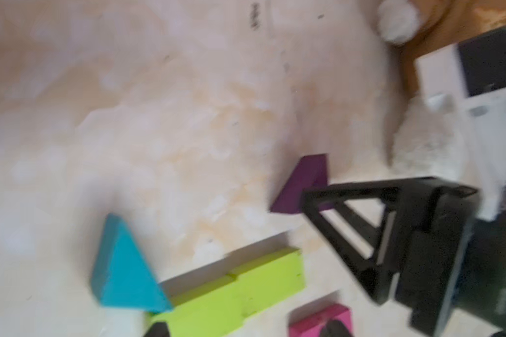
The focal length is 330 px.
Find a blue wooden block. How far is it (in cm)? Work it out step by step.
Location: (123, 281)
Endpoints: (92, 289), (143, 260)
Span in pixels = √((143 − 92)² + (289 − 260)²) = 59 px
True span ≈ 2.9 cm
Depth = focal length × true span / span in pixels = 330 × 2.9 / 59 = 16.2 cm
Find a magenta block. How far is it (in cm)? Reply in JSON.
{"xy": [303, 330], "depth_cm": 25.2}
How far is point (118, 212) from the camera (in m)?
0.196
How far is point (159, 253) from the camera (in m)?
0.208
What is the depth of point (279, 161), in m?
0.270
